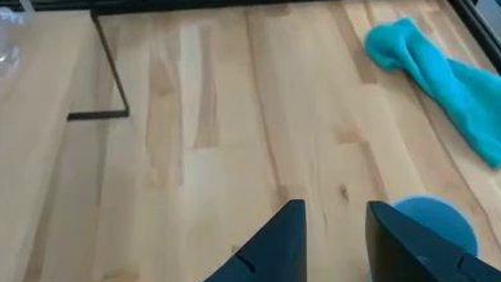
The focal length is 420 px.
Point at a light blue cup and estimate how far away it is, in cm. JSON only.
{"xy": [425, 207], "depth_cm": 35.7}
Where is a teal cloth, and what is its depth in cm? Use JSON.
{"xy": [496, 114], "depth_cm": 54.0}
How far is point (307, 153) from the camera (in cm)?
50.1
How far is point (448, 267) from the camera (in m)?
0.07
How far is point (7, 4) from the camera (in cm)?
62.1
